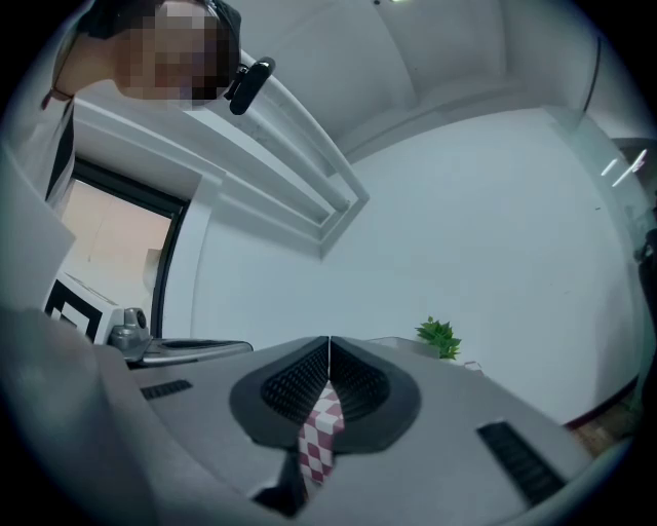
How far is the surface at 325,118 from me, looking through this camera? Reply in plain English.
Its depth is about 157.2 cm.

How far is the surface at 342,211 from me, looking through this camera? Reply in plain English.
Its depth is about 129.7 cm.

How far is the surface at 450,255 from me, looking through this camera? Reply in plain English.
Its depth is about 78.8 cm.

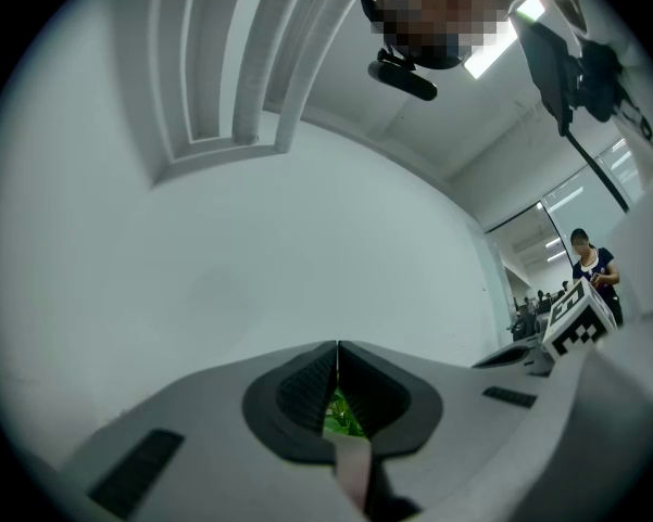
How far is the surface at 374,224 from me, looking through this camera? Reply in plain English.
Its depth is about 81.9 cm.

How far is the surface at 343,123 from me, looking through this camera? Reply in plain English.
Its depth is about 157.8 cm.

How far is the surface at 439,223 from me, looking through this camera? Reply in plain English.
Its depth is about 120.6 cm.

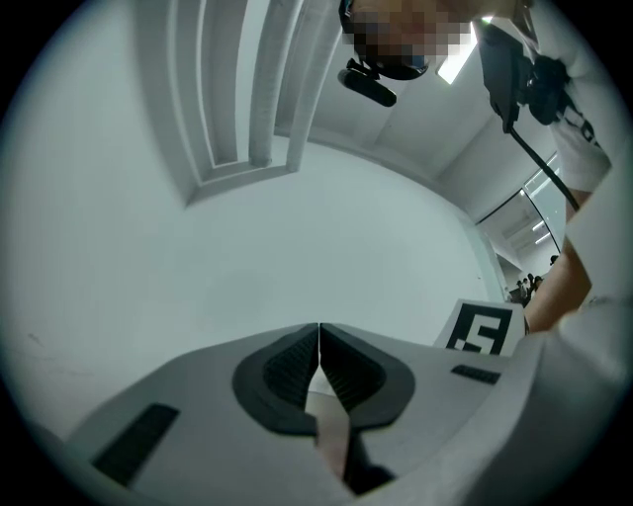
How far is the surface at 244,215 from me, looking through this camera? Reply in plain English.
Its depth is about 61.7 cm.

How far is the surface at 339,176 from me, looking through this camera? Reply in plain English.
Its depth is about 96.5 cm.

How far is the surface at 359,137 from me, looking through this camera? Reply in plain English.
Its depth is about 170.3 cm.

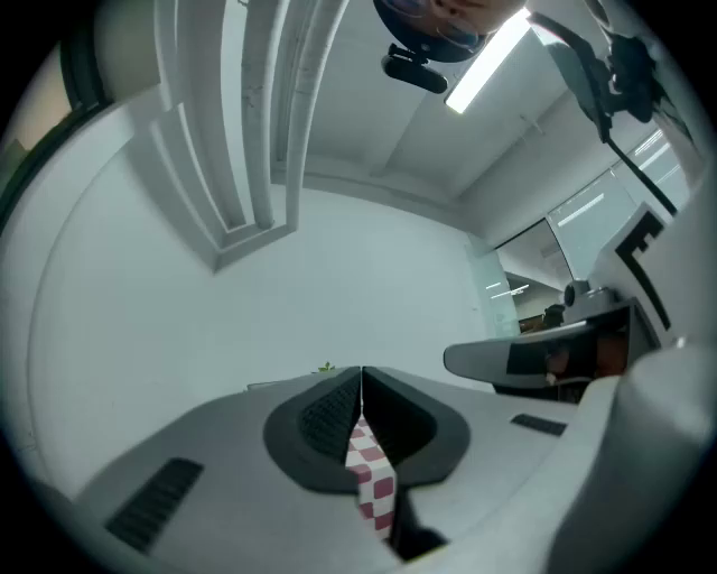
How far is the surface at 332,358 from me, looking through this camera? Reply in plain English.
Its depth is about 99.3 cm.

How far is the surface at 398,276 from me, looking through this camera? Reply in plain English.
Its depth is about 139.9 cm.

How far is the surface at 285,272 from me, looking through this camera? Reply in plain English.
Its depth is about 106.0 cm.

